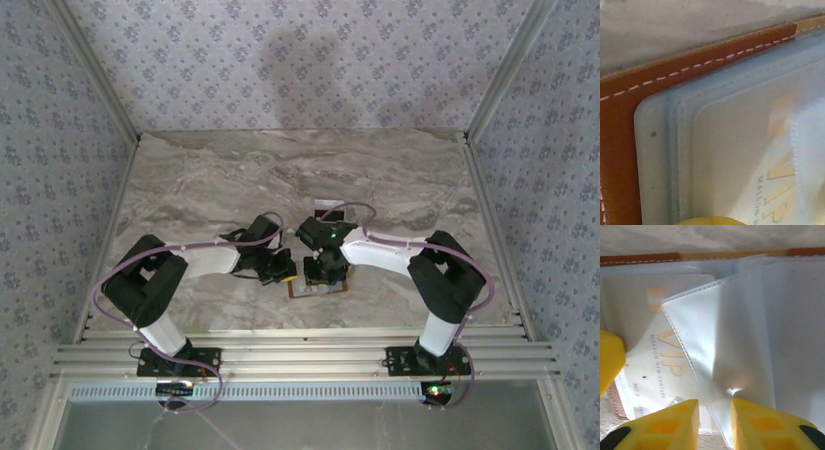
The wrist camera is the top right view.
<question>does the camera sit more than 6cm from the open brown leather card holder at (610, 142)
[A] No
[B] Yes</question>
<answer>B</answer>
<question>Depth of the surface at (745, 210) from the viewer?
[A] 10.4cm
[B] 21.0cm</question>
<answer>A</answer>
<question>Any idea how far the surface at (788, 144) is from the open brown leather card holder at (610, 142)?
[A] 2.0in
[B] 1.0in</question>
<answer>A</answer>
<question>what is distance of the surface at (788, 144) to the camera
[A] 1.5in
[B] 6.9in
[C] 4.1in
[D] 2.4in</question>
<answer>C</answer>
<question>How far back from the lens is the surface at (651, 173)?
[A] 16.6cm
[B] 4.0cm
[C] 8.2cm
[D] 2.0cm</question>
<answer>C</answer>
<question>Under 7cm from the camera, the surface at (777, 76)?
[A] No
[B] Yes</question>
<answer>A</answer>
